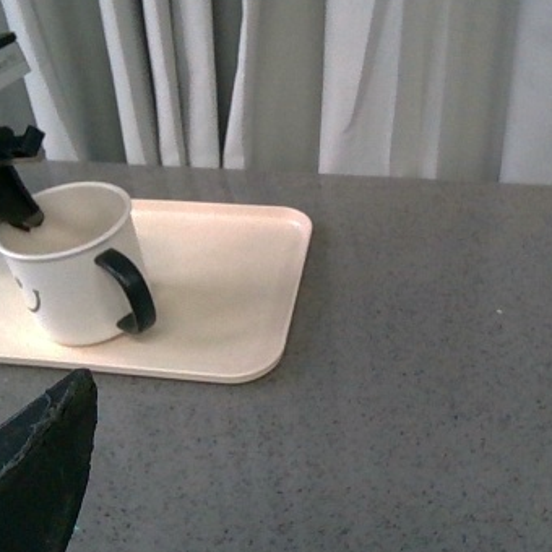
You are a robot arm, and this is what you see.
Query: The gripper must shift which way to line up with the handle, left or right?
Result: left
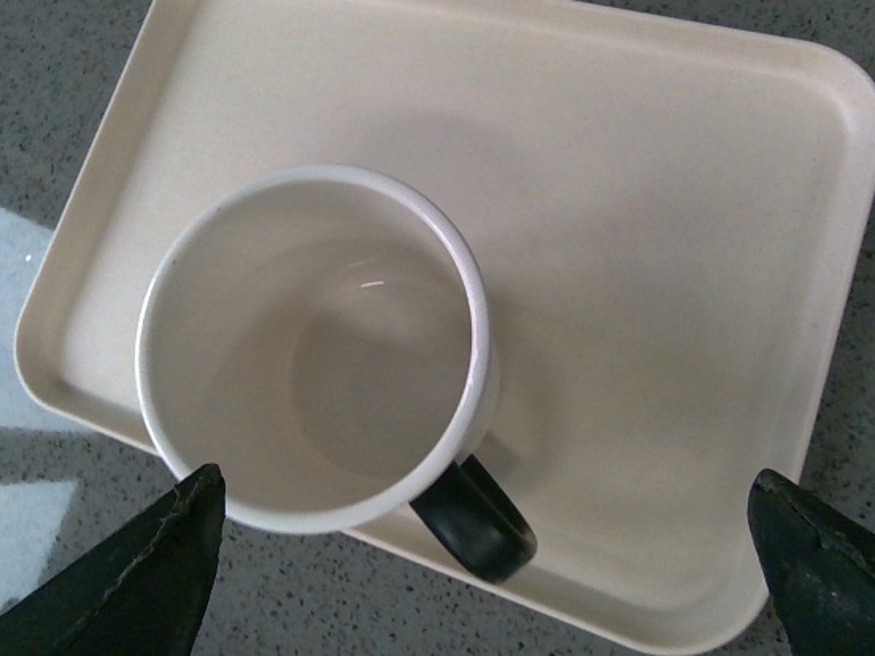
Query: The gripper must shift which way to line up with the mug, left or right?
Result: left
